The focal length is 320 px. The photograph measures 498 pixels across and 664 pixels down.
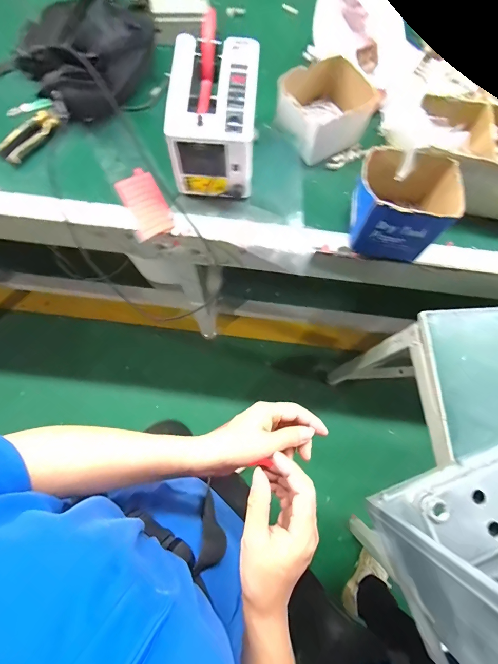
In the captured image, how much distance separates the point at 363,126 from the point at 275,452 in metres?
0.650

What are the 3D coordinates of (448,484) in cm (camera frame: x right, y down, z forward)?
(30.5, 23.3, 49.2)

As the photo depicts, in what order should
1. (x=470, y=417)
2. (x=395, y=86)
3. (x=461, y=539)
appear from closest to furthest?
(x=461, y=539) → (x=470, y=417) → (x=395, y=86)

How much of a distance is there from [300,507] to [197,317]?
1017 millimetres

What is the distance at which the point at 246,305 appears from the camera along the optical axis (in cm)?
121.8

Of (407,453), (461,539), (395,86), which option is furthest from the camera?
(407,453)

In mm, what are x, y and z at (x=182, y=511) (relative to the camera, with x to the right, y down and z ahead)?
(-80, 215, 385)

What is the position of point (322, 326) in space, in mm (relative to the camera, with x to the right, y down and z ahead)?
(299, -24, 1308)

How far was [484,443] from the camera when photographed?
20.41 inches

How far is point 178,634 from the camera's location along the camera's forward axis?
0.190m

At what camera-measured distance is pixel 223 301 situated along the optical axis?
3.963 feet

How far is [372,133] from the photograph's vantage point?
664mm

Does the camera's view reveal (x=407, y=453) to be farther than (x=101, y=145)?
Yes

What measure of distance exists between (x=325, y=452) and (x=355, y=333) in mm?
484

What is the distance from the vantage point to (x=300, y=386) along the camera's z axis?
1341 mm

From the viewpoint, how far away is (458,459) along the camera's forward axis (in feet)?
1.697

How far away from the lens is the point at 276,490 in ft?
1.044

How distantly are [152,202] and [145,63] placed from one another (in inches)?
12.50

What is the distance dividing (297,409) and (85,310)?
120.8cm

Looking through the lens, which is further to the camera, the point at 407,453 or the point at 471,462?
the point at 407,453

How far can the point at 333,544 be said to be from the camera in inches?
43.90

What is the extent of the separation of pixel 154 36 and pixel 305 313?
91.4 cm

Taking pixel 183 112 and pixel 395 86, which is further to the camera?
pixel 395 86
